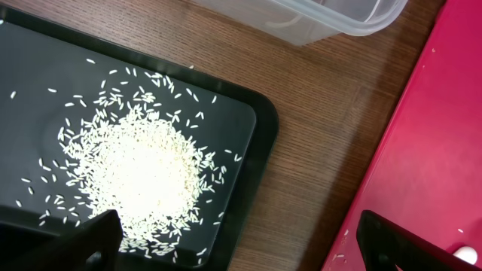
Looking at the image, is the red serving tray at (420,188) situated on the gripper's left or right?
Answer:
right
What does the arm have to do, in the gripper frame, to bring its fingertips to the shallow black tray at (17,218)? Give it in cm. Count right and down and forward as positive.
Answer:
[-19.3, 8.5, 8.6]
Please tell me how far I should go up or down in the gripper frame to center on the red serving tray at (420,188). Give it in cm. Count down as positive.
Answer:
8.1
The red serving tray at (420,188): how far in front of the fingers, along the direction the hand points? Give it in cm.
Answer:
12.4
